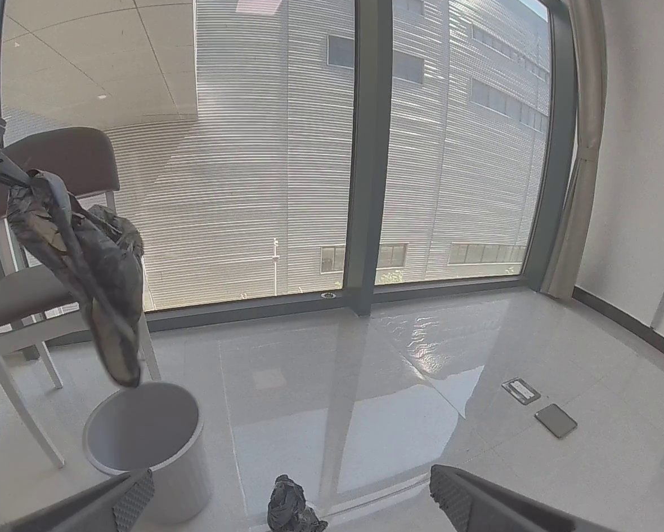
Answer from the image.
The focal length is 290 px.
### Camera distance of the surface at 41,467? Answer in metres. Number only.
0.39

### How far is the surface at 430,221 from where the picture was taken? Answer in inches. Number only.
62

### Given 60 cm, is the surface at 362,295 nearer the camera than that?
No

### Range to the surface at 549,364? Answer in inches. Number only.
43

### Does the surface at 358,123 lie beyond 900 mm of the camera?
Yes

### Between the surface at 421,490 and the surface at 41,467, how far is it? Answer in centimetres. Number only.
97

